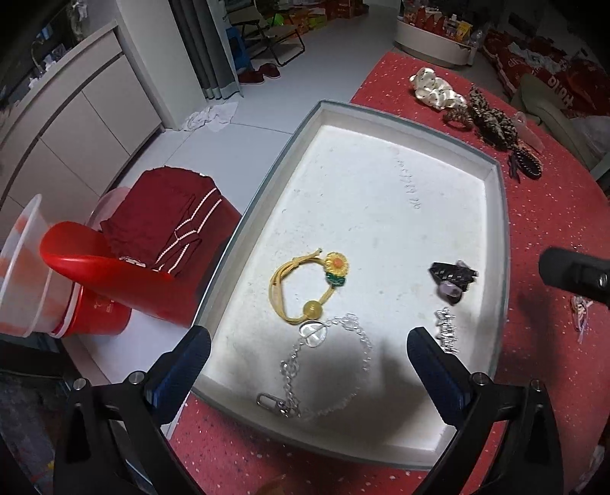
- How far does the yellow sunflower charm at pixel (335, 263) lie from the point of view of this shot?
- 173 mm
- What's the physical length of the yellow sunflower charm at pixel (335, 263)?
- 26 mm
